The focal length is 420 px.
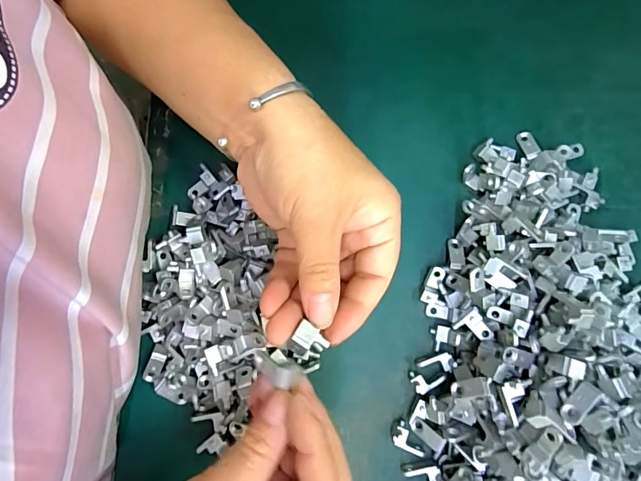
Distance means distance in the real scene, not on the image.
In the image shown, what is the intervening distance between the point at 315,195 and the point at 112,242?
11.1 centimetres

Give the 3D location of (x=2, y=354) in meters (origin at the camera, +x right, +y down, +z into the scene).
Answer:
(-0.137, 0.048, 0.185)

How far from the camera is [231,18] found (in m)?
0.218

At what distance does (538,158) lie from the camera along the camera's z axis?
11.15 inches

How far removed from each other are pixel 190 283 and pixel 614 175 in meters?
0.297

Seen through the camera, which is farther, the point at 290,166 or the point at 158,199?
the point at 158,199

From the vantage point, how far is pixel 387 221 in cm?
21.0

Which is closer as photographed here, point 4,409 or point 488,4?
point 4,409

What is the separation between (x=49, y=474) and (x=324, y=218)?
16.6 cm

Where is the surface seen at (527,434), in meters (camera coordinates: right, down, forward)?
(0.112, 0.103, 0.245)

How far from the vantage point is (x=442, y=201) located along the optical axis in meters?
0.297

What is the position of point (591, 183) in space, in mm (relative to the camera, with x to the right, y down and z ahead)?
(183, -40, 287)

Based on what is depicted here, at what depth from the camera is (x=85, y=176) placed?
0.196 m

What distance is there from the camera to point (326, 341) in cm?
20.7

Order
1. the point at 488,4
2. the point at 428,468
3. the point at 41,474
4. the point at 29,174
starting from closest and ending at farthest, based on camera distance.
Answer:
1. the point at 29,174
2. the point at 41,474
3. the point at 428,468
4. the point at 488,4

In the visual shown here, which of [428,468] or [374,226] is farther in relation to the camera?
[428,468]

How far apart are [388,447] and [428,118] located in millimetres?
222

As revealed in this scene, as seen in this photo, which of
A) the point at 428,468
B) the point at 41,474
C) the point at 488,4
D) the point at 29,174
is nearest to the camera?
the point at 29,174

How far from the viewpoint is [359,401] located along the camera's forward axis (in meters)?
0.288

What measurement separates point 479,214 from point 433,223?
0.103 ft

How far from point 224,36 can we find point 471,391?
0.783 feet

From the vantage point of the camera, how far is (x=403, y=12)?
0.308 meters

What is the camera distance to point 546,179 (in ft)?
0.924
